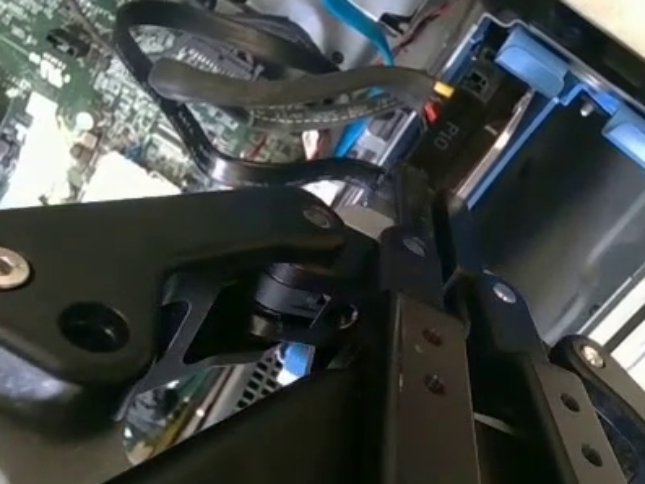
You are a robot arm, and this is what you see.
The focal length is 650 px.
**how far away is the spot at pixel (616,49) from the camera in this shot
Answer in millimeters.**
Approximately 139 millimeters.

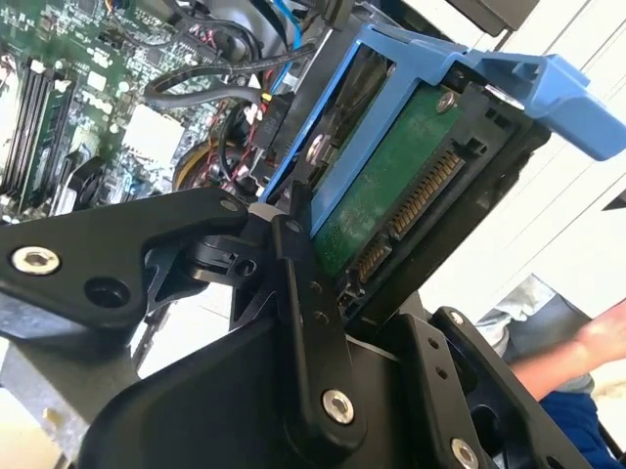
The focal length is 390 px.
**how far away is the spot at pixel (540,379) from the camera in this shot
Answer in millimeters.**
Approximately 683 millimeters.

